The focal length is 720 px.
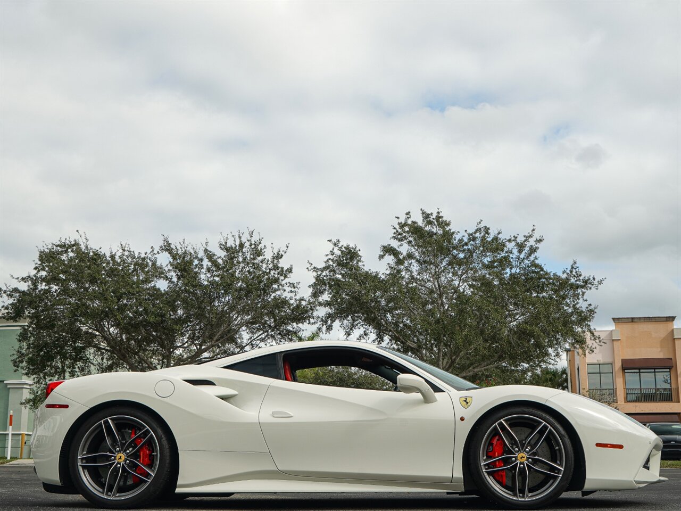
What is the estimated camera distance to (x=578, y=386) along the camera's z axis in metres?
47.2

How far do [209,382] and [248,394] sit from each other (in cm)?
33

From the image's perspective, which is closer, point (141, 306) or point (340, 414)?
point (340, 414)

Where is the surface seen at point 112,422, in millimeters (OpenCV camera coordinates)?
(-1680, 1233, 5332)

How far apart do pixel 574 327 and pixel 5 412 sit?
2686cm

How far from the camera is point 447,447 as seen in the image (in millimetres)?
5035

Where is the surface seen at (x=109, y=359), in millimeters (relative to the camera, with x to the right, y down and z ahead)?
(-9208, 4143, 28812)

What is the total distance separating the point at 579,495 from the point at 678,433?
18.4 meters

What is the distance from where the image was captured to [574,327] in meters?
28.1

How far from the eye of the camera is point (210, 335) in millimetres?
27875

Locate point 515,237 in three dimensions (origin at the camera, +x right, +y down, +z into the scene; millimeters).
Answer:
(7183, -730, 29641)

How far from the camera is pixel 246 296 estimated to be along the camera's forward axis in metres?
28.5

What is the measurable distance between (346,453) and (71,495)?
343 centimetres

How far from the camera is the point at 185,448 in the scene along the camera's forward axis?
5.21m

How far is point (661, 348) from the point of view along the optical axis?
2025 inches

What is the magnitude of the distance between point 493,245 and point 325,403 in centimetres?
2457

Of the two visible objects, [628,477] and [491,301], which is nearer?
[628,477]

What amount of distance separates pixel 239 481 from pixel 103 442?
1.07 metres

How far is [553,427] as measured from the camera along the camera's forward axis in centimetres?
504

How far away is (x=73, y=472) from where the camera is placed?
17.3ft
